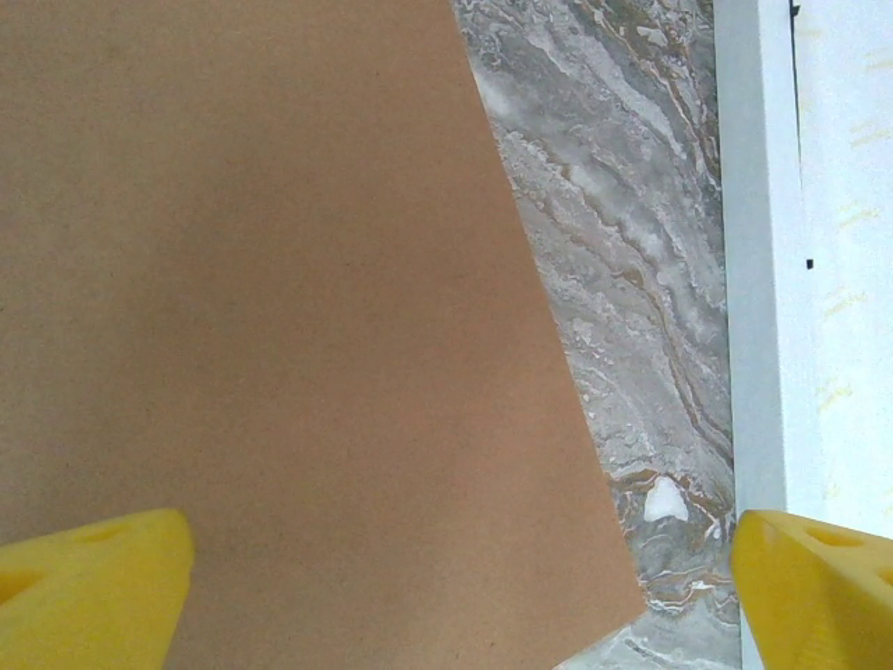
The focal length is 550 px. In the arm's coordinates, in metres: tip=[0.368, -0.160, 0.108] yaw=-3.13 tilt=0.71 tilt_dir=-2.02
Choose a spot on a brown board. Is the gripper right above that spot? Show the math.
Brown board: at (276, 328)
Where the gripper would land: (361, 491)
Gap right in the image ≈ -0.028 m
Gap up in the image ≈ 0.052 m
Image right, in the arm's axes = (cos(yaw), sin(yaw)) = (cos(-3.13), sin(-3.13)) = (-1.000, -0.012)
Image up, in the arm's axes = (-sin(yaw), cos(yaw)) = (0.012, -1.000)
Move = gap right · image right + gap up · image up = -0.028 · (-1.000, -0.012) + 0.052 · (0.012, -1.000) = (0.029, -0.052) m
New position = tip + move = (0.368, -0.160) + (0.029, -0.052) = (0.397, -0.212) m
Length of the move = √(0.029² + (-0.052)²) = 0.060 m
Lined up (within 0.02 m)? 0.060 ≥ 0.02, so no
